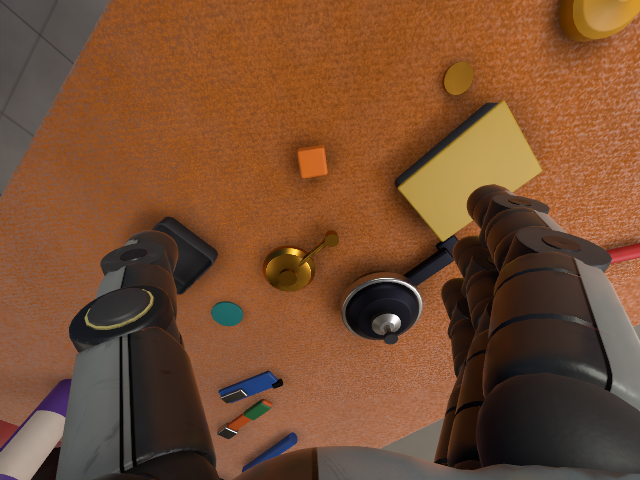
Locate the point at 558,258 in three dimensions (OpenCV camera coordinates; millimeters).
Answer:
(64, 5, 73)

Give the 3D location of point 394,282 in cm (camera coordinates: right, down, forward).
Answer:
(12.2, 6.9, 44.6)

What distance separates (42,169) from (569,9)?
0.70 meters

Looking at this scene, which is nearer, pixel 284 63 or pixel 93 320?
pixel 93 320

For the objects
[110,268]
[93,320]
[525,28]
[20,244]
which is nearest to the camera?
[93,320]

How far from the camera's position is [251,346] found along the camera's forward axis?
22.33 inches

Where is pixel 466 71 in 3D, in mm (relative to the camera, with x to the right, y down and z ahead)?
(182, -209, 339)

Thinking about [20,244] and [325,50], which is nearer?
[325,50]

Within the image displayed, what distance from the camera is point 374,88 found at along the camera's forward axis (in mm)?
352

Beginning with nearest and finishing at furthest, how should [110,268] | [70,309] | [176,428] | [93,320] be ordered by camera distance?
[176,428] → [93,320] → [110,268] → [70,309]

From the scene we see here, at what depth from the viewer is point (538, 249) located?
79 mm

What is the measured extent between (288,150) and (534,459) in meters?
0.39

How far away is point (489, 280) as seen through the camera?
4.70 inches

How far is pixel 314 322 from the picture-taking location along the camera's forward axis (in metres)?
0.54

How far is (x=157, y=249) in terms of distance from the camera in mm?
131

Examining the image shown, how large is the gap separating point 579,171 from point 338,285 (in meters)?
0.41

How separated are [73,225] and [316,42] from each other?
0.45m

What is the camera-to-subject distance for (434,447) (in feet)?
6.19

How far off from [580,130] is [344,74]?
341 millimetres

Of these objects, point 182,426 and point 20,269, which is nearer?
point 182,426

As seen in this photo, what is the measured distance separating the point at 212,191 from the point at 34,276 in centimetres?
36.5

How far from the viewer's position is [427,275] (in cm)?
46.4

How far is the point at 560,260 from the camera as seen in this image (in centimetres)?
7.2
